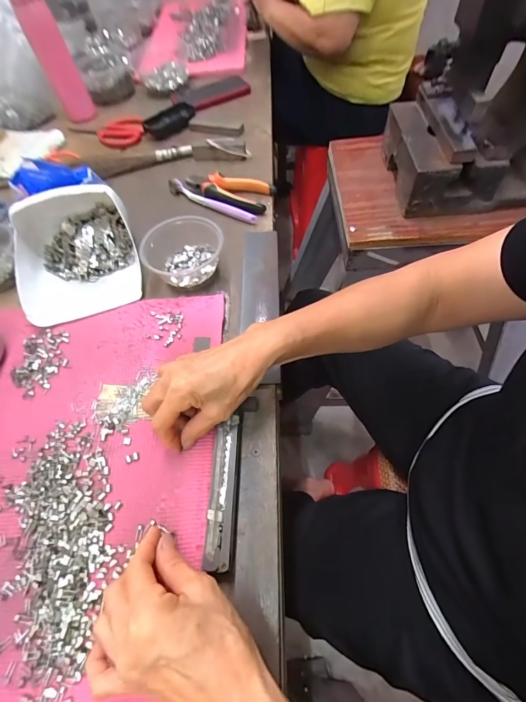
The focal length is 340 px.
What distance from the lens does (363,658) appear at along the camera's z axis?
0.42 meters

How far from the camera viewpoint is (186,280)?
44.4 cm

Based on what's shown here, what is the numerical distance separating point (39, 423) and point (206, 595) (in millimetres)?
258

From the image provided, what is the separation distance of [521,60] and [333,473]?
0.92 meters

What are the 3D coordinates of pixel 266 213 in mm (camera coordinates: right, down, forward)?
(5, -217, 533)

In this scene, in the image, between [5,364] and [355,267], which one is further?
[355,267]

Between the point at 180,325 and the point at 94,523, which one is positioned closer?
the point at 94,523

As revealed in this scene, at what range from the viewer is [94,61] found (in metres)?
0.83

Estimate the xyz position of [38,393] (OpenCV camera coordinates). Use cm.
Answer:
(-25.6, 4.8, 38.5)

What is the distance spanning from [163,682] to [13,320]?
439 millimetres

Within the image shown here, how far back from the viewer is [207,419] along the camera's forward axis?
309 mm

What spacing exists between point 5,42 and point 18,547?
0.88 meters

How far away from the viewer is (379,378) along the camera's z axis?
1.876 ft

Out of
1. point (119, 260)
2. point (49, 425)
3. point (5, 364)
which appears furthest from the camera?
point (119, 260)

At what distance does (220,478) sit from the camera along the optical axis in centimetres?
30.5

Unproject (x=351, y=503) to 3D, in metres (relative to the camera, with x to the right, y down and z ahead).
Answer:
(0.142, 0.245, 0.539)

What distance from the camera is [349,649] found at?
16.48 inches

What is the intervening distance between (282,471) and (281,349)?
73.8 cm

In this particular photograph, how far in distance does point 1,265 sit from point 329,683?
101.9cm

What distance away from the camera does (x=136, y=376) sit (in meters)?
0.39

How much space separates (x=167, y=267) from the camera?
0.47 m

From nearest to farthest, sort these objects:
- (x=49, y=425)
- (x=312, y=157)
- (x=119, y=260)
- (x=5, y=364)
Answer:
(x=49, y=425) < (x=5, y=364) < (x=119, y=260) < (x=312, y=157)

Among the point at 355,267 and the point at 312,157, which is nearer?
the point at 355,267
